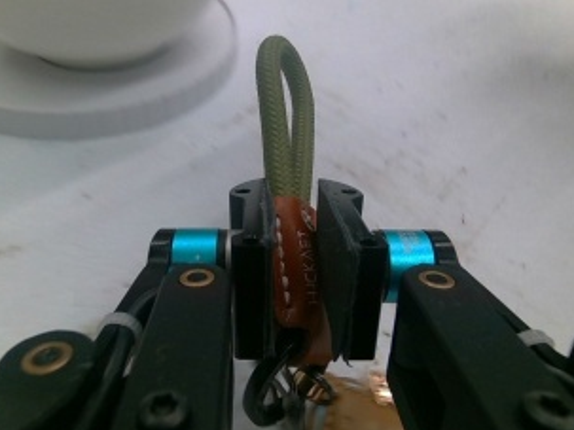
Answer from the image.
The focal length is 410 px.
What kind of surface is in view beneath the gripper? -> A white, slightly marked surface
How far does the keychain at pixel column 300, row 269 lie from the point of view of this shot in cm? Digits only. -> 9.7
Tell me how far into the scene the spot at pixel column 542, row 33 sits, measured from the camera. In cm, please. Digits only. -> 33.1
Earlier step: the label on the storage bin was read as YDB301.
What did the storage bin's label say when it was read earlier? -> YDB301
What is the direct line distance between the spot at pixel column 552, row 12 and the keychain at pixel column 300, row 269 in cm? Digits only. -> 39.2
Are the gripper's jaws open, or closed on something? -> Closed on something
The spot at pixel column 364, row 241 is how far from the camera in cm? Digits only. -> 8.2
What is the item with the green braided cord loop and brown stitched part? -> A keychain
